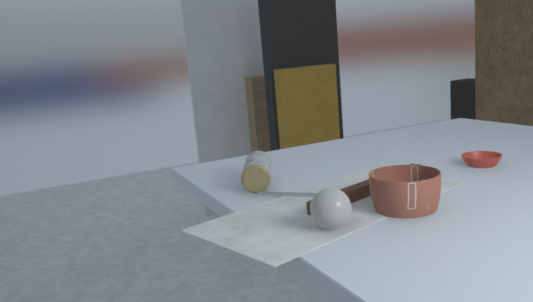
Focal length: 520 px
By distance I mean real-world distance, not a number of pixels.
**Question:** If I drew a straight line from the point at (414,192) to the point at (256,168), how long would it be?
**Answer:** 30.1 cm.

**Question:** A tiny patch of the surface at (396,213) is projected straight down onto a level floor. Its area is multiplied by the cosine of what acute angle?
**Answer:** 76 degrees.

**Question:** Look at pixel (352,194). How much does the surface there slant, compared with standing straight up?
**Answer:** 1 degree.

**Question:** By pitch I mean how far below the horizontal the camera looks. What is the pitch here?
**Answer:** 11 degrees.

